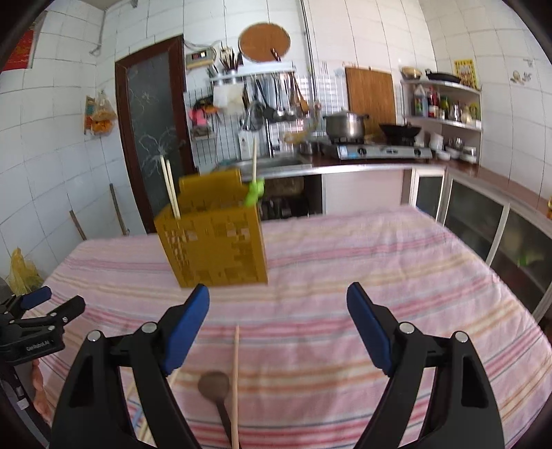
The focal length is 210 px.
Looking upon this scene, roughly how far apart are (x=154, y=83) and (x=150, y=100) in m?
0.145

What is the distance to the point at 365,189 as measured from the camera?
1.135 metres

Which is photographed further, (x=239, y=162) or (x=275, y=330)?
(x=239, y=162)

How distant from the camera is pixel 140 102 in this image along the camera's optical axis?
122.5 cm

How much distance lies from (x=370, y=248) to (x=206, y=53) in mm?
1622

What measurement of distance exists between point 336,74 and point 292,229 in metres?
1.474

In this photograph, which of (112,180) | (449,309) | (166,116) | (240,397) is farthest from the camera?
(112,180)

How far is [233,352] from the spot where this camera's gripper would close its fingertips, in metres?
0.152

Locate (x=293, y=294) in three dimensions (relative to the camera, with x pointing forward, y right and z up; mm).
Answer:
(296, 24, -97)

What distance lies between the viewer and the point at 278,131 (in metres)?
1.388

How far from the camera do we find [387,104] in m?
1.360

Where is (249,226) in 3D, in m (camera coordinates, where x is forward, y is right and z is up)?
(0.286, -0.037, 0.000)

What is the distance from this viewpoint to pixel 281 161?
49.47 inches

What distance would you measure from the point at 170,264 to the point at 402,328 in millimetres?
325

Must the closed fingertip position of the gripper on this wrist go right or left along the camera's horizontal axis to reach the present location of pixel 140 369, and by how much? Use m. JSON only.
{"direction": "left", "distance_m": 0.045}

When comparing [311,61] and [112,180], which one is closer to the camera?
[311,61]

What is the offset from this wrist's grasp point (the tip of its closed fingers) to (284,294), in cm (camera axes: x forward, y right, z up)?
(17.1, 1.0, -6.2)

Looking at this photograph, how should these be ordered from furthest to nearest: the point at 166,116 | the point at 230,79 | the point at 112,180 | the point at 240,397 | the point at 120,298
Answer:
the point at 112,180 > the point at 166,116 > the point at 230,79 > the point at 120,298 > the point at 240,397

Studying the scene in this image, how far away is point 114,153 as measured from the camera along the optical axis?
4.445ft

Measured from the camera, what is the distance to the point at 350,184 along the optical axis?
1.099 metres

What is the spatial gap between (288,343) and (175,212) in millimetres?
265

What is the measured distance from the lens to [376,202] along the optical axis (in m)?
1.196

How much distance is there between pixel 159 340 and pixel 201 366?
0.605ft

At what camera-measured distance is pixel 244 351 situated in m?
0.219

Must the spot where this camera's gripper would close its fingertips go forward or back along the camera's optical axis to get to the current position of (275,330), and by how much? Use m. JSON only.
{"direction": "forward", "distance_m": 0.115}

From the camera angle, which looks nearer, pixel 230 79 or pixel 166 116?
pixel 230 79

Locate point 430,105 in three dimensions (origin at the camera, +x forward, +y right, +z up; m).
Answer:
(1.196, 1.263, 1.000)
